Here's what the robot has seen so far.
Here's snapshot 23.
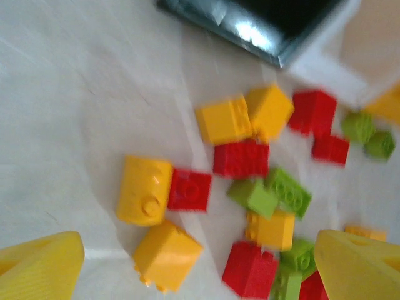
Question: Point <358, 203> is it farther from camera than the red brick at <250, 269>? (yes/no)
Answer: yes

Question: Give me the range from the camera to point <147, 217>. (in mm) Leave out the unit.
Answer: 163

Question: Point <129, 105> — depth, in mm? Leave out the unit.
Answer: 182

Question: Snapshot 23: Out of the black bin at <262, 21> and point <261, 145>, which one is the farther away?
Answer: point <261, 145>

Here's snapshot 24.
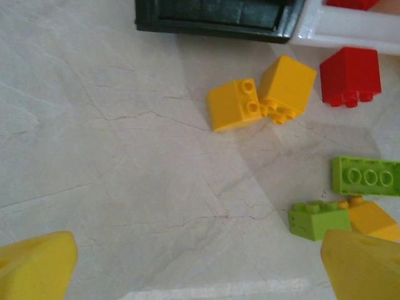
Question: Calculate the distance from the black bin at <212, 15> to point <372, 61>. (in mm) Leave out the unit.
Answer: 139

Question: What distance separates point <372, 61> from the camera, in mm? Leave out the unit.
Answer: 202

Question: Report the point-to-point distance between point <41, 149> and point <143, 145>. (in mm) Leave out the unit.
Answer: 74

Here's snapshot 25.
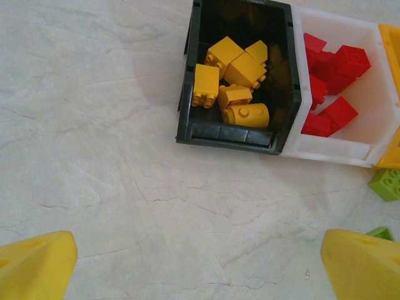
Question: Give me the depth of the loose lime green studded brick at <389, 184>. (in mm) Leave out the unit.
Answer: 298

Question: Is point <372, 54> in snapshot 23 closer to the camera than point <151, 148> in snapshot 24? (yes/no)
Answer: no

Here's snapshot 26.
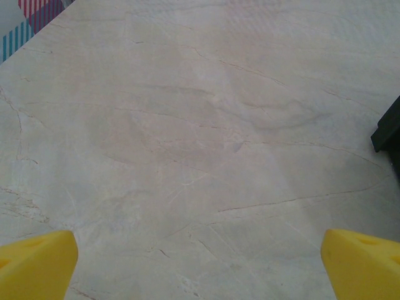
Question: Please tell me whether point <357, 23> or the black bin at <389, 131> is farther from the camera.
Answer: point <357, 23>

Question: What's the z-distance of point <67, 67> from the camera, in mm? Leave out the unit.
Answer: 249

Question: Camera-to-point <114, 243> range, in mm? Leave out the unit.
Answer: 142

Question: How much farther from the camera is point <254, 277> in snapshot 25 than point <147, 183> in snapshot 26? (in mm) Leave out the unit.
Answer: 90

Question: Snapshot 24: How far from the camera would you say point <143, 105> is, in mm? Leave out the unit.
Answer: 195

